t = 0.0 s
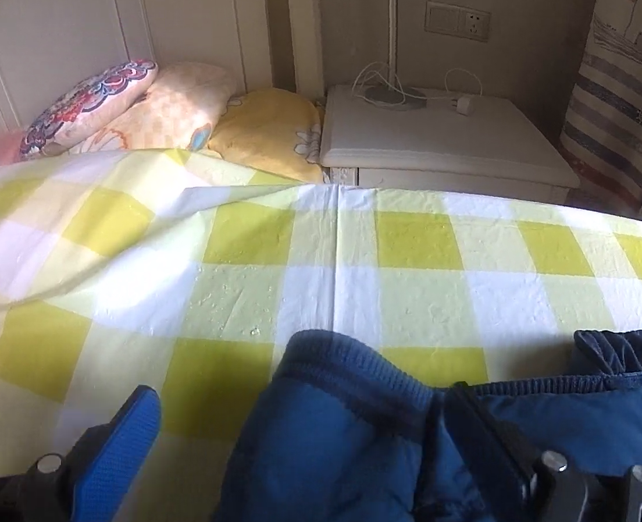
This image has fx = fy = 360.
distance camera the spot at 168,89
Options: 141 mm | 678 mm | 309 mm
678 mm
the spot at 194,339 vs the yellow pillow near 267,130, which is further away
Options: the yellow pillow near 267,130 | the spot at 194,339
the yellow pillow near 267,130
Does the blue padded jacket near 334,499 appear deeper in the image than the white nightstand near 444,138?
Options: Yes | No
No
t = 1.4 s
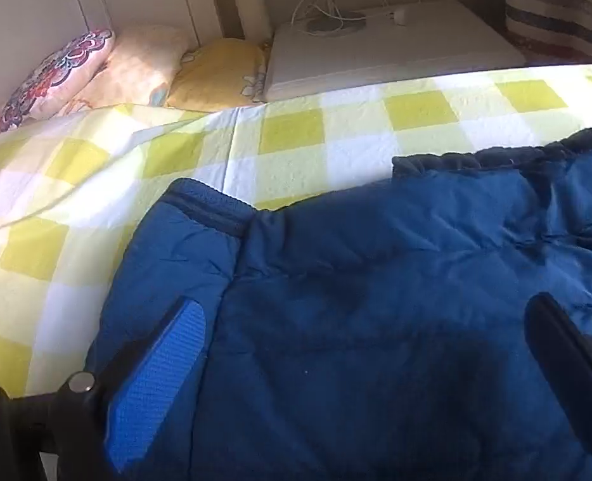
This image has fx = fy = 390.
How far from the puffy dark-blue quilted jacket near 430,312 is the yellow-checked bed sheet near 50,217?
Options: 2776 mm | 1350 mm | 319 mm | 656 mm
319 mm
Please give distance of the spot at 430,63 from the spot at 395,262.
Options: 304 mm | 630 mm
630 mm
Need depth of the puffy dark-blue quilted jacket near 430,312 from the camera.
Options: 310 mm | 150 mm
150 mm
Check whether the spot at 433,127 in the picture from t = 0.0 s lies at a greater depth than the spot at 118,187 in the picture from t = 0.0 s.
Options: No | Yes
Yes
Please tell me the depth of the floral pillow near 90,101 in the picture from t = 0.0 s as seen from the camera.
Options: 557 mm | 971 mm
557 mm
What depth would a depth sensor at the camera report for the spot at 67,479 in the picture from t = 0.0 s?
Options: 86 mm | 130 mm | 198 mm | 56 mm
56 mm
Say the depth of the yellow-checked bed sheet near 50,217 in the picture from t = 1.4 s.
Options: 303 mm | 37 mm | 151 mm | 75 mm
303 mm
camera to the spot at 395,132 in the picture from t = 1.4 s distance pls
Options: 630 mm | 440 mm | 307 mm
307 mm
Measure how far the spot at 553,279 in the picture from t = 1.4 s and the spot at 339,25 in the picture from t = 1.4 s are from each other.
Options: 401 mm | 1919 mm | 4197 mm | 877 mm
877 mm
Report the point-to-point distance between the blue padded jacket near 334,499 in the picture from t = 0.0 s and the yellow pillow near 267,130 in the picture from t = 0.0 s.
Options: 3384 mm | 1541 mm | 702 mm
702 mm
